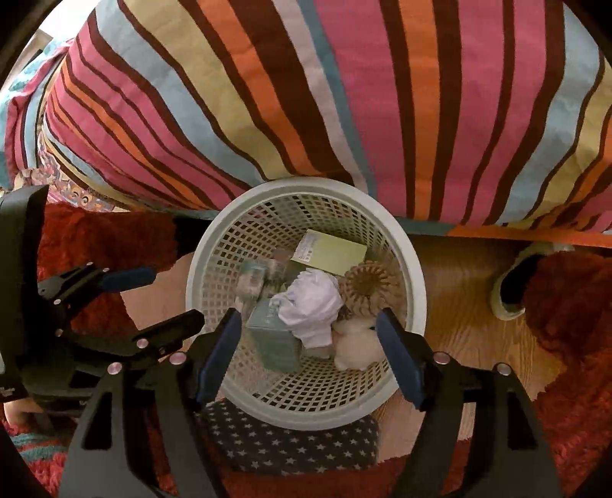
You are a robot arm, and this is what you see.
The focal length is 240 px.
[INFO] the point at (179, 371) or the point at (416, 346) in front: the point at (179, 371)
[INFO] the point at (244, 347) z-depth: 27.1 cm
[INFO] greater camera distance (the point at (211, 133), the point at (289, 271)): the point at (289, 271)
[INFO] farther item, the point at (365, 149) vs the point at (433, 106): the point at (365, 149)
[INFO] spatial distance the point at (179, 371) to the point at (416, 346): 8.9 cm
